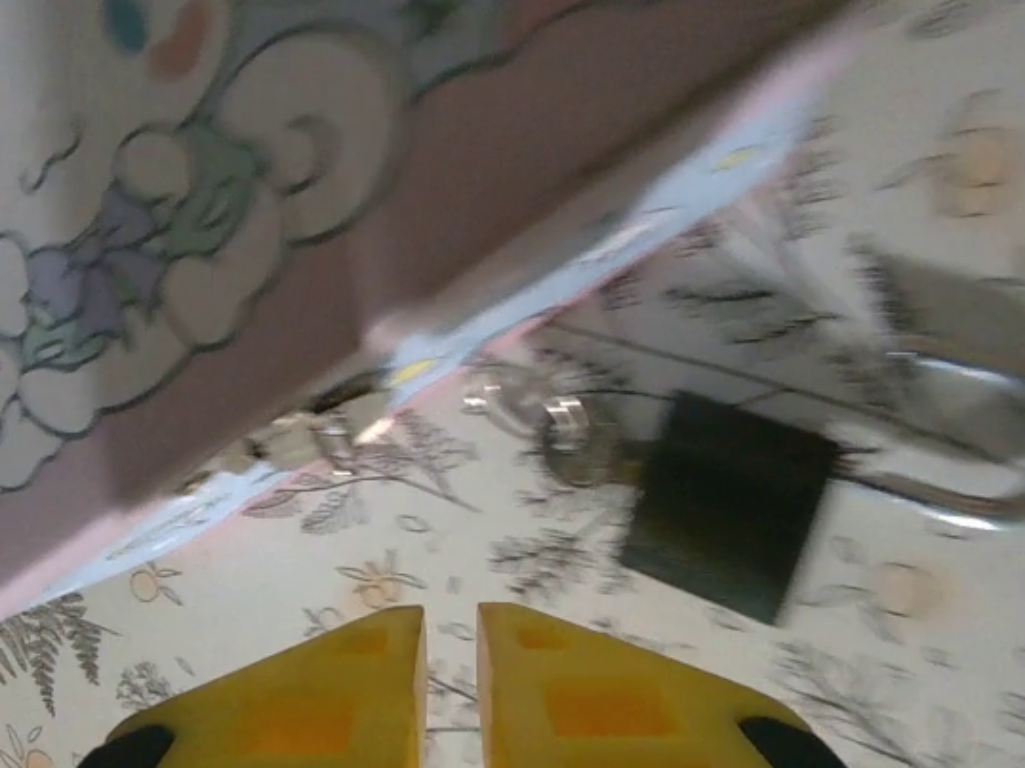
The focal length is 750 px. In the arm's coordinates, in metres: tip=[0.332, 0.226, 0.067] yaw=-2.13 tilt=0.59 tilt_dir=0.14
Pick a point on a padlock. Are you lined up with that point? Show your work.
Padlock: at (726, 504)
Where the gripper would land: (556, 543)
Gap right in the picture ≈ 0.032 m
Gap up in the picture ≈ 0.012 m
Picture right, in the arm's axes = (cos(yaw), sin(yaw)) = (cos(-2.13), sin(-2.13)) = (-0.531, -0.848)
Picture up, in the arm's axes = (-sin(yaw), cos(yaw)) = (0.848, -0.531)
Move = gap right × picture right + gap up × picture up = 0.032 × (-0.531, -0.848) + 0.012 × (0.848, -0.531) = (-0.007, -0.034) m
Goal = tip + move = (0.332, 0.226) + (-0.007, -0.034) = (0.325, 0.192) m
Distance to move = √((-0.007)² + (-0.034)²) = 0.035 m
Lined up (within 0.02 m)? 0.035 ≥ 0.02, so no
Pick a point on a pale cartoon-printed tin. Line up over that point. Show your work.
Pale cartoon-printed tin: at (210, 187)
Where the gripper would land: (556, 543)
Gap right in the picture ≈ -0.016 m
Gap up in the picture ≈ 0.054 m
Picture right, in the arm's axes = (cos(yaw), sin(yaw)) = (cos(-2.13), sin(-2.13)) = (-0.531, -0.848)
Picture up, in the arm's axes = (-sin(yaw), cos(yaw)) = (0.848, -0.531)
Move = gap right × picture right + gap up × picture up = -0.016 × (-0.531, -0.848) + 0.054 × (0.848, -0.531) = (0.054, -0.015) m
Goal = tip + move = (0.332, 0.226) + (0.054, -0.015) = (0.386, 0.211) m
Distance to move = √(0.054² + (-0.015)²) = 0.056 m
Lined up before the move (within 0.02 m)? 0.056 ≥ 0.02, so no
